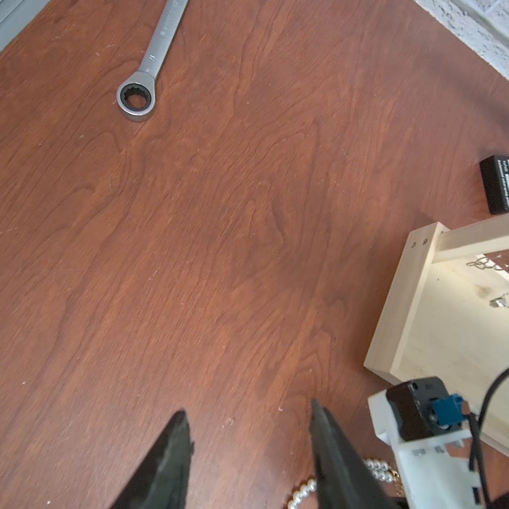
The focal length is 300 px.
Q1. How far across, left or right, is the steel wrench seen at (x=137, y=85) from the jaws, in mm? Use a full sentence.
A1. Seen from the wrist camera, the steel wrench seen at (x=137, y=85) is offset from the fingertips by 107 millimeters to the left.

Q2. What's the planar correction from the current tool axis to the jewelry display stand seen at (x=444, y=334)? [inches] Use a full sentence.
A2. The in-plane displacement from the gripper axis to the jewelry display stand seen at (x=444, y=334) amounts to 8.0 inches to the right and 5.3 inches down.

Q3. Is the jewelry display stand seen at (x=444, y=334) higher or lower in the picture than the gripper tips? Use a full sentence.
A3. In the picture, the jewelry display stand seen at (x=444, y=334) appears higher than the gripper tips.

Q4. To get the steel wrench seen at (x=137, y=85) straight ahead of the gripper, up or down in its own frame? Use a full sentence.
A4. In the gripper frame, the vertical direction toward the steel wrench seen at (x=137, y=85) is up.

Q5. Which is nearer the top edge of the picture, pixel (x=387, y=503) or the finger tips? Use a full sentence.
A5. The finger tips are nearer the top of the picture than pixel (x=387, y=503).

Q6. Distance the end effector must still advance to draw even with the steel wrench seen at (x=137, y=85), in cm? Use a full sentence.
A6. In the gripper's forward direction, the gap from the tips to the steel wrench seen at (x=137, y=85) measures 24.6 centimeters.

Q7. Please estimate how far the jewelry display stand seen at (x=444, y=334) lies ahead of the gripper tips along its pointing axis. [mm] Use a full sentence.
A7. For the fingertips to be even with the jewelry display stand seen at (x=444, y=334), the arm must advance 186 millimeters.

